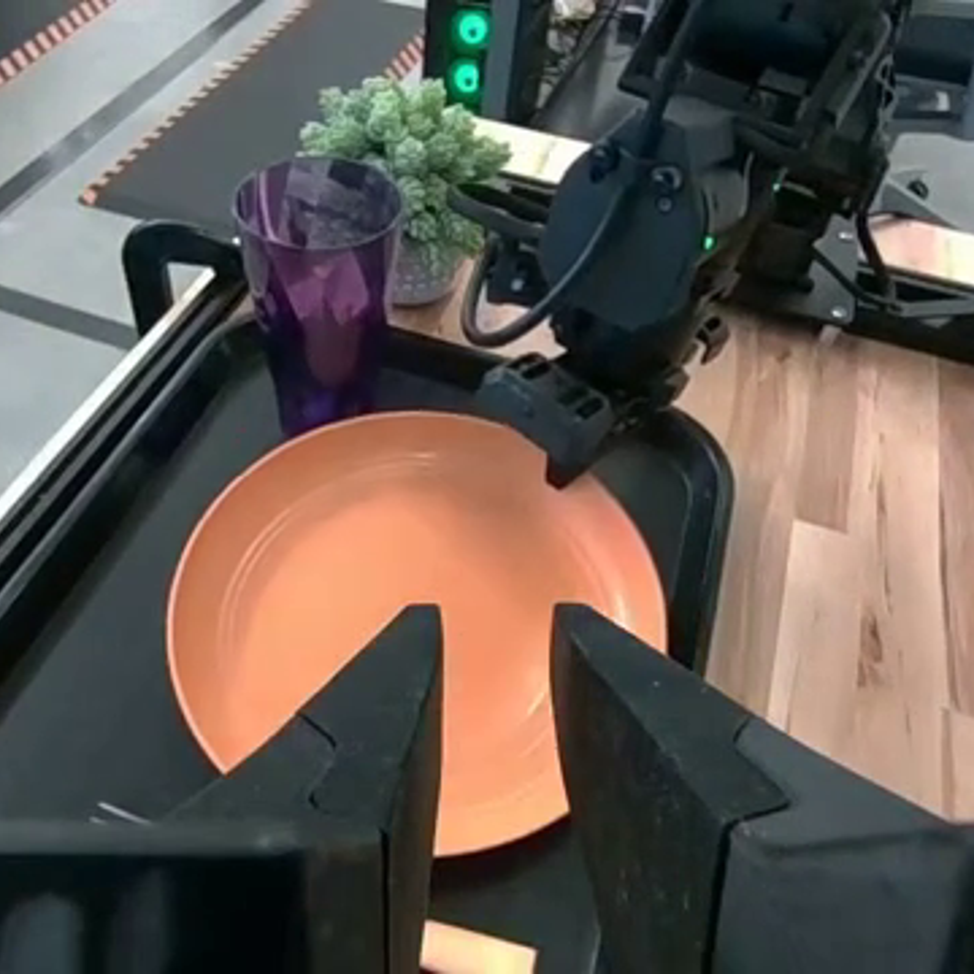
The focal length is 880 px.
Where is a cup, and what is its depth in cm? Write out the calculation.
Pixel: (315, 204)
Edge pixels: (307, 158), (359, 416)
Size in pixels = √((359 − 307)² + (416 − 158)²) = 263 px
True size ≈ 15.1 cm
Depth = focal length × true size / size in pixels = 880 × 15.1 / 263 = 50.5 cm
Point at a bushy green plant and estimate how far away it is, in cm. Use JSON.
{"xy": [393, 125], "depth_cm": 56.2}
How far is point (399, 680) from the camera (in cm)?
8.3
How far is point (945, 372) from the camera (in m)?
0.648
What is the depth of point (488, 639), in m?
0.478
